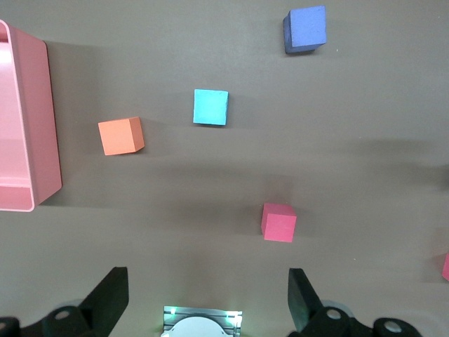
Question: Does a 80 millimeters opening suffice to grasp the blue block at 211,102 across its width?
Answer: Yep.

Question: distance camera the blue block at 211,102
In millimetres, please.
Answer: 485 millimeters.

